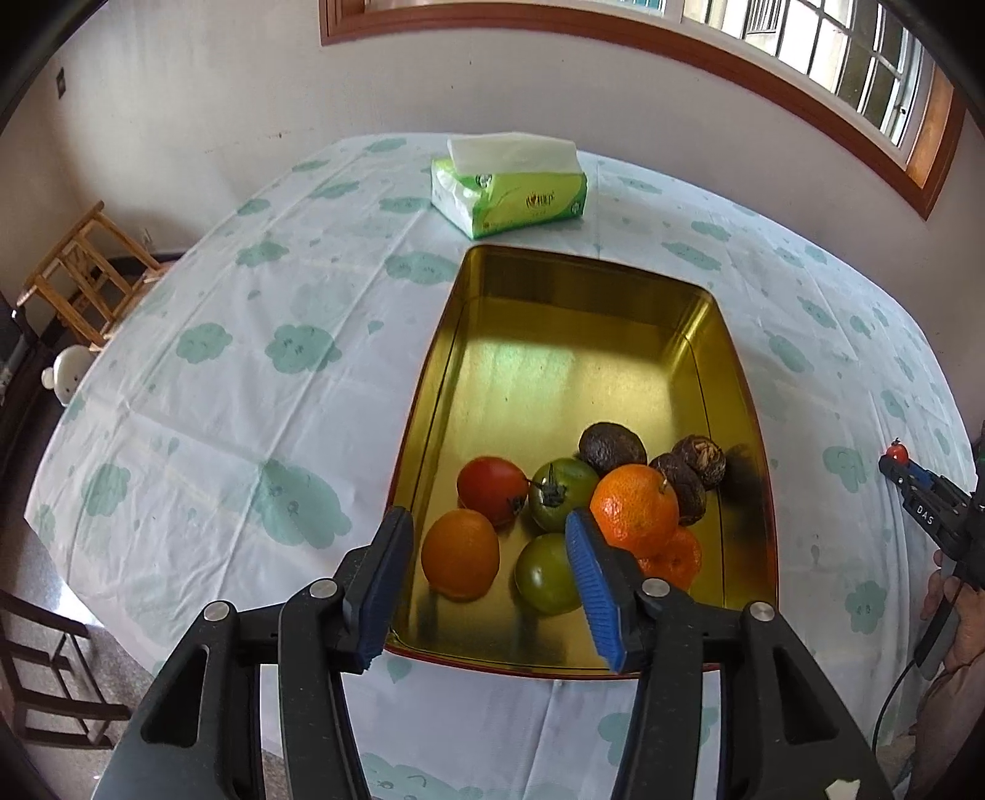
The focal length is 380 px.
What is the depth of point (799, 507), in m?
0.194
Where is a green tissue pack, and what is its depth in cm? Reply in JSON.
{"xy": [497, 181], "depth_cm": 28.6}
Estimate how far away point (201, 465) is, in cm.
19.1
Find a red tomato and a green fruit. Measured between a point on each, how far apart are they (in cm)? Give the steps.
Red tomato: pixel (494, 487), depth ≈ 16.9 cm
Green fruit: pixel (562, 487), depth ≈ 16.3 cm
Offset in the image plane ≈ 3.0 cm
Depth offset = 16.9 − 16.3 = 0.6 cm
Total distance = √(offset in the image plane² + depth offset²) = √(3.0² + 0.6²) = 3.1 cm
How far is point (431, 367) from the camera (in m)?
0.183
